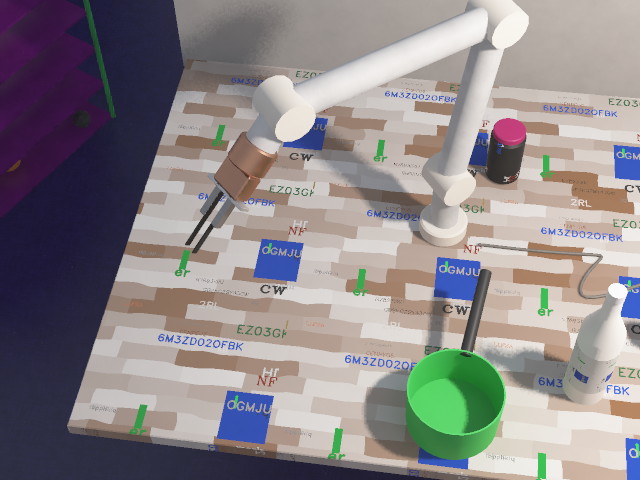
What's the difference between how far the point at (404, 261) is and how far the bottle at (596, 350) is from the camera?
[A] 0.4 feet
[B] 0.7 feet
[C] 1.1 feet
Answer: [C]
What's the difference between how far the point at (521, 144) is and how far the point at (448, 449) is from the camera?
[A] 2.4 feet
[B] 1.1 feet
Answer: [B]
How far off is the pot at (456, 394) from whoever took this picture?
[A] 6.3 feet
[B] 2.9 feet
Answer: [A]
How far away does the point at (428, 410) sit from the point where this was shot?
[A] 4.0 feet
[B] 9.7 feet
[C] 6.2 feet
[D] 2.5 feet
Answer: [C]
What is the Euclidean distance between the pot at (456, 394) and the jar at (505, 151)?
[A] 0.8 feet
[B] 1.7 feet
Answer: [B]
